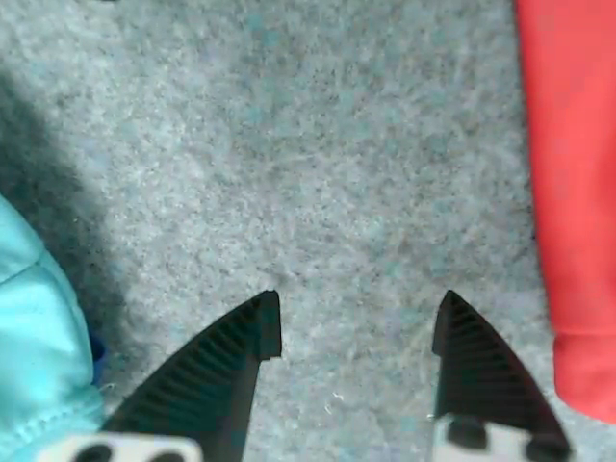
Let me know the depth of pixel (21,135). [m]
~0.132 m.

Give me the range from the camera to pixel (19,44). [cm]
~12.1 cm.

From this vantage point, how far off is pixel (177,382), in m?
~0.091 m.

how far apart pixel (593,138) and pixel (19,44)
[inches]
~6.3 in.

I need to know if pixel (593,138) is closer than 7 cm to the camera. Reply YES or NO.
NO.

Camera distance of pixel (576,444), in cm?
~20.6 cm.

